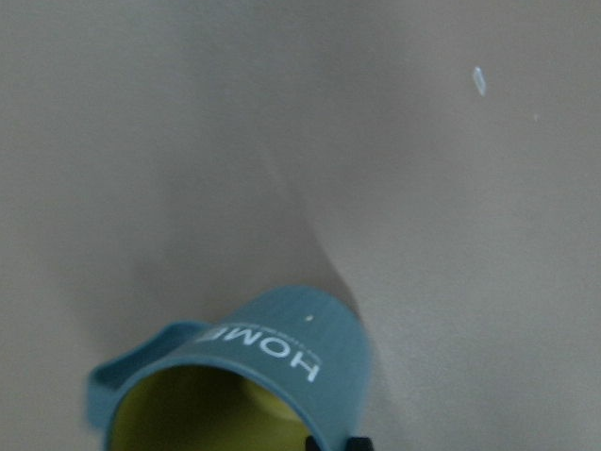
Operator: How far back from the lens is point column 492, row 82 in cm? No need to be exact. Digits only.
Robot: 21
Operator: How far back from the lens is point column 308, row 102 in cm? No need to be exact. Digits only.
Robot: 22
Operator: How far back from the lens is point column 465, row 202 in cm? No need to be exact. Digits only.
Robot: 22
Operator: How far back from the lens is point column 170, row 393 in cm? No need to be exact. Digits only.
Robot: 18
